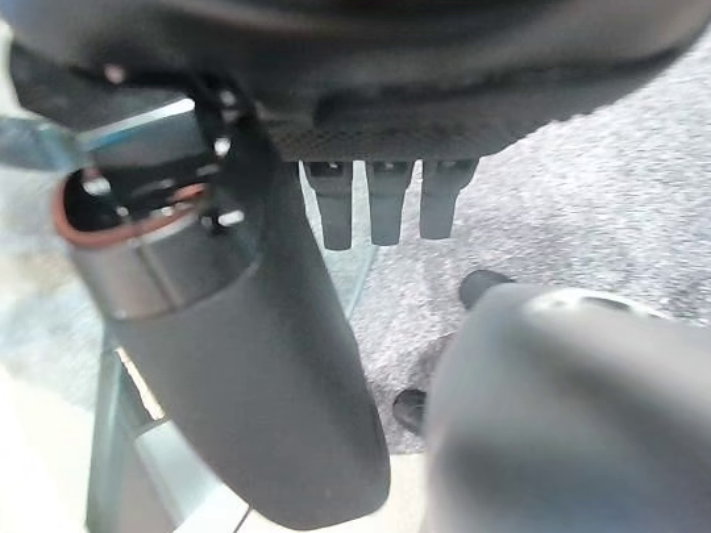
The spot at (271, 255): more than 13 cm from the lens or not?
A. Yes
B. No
B.
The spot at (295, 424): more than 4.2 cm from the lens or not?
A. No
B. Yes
B.
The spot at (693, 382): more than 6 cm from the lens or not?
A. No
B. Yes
B.
